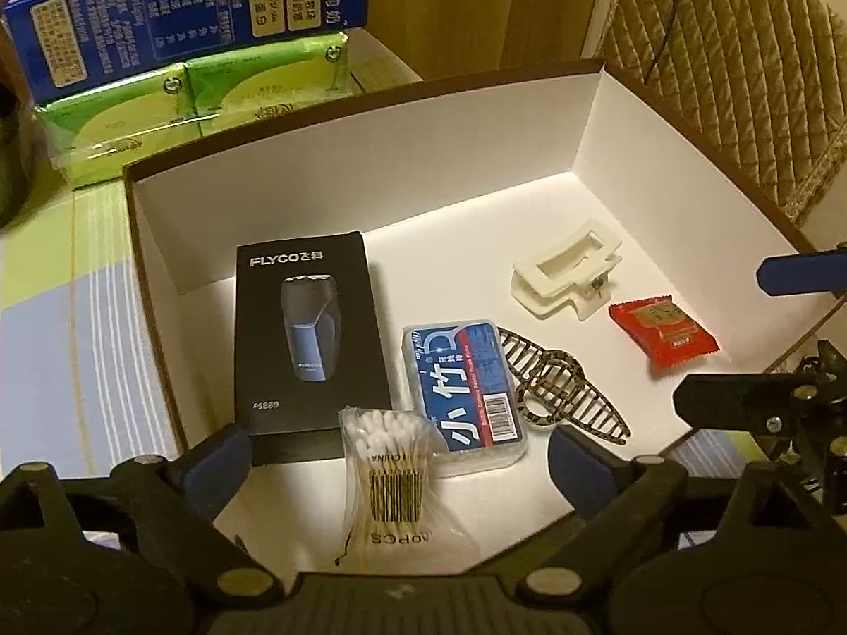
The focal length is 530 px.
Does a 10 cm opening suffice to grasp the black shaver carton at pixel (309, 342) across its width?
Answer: yes
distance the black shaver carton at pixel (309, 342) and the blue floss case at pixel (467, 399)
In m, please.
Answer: 0.089 m
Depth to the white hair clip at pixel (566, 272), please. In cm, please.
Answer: 34.6 cm
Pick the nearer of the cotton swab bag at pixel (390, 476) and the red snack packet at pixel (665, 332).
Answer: the cotton swab bag
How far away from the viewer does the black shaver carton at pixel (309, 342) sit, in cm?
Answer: 27.4 cm
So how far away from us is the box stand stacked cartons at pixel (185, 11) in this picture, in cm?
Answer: 32.2 cm
